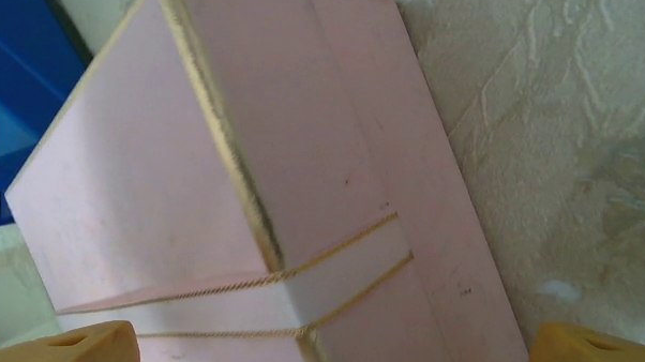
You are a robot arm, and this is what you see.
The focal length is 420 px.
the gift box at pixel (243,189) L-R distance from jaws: Left: 0.5 in
